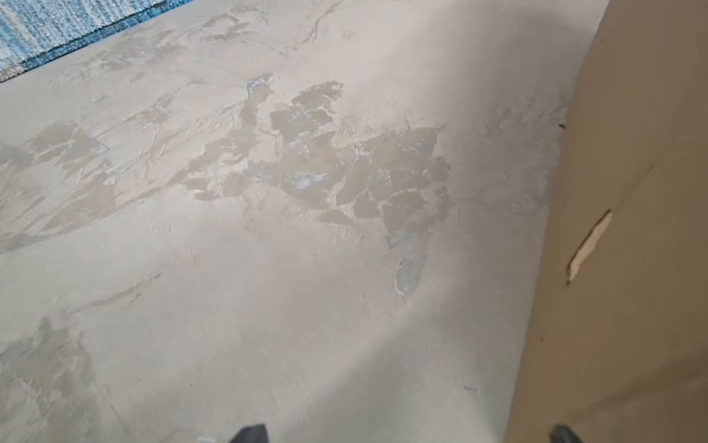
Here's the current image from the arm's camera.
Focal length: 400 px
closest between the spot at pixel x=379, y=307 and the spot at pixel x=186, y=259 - The spot at pixel x=379, y=307.
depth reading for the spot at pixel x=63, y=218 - 26.7 cm.
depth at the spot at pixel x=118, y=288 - 23.5 cm.
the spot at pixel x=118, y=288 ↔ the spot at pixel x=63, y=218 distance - 6.8 cm.
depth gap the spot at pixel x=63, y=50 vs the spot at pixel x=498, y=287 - 19.1 cm.
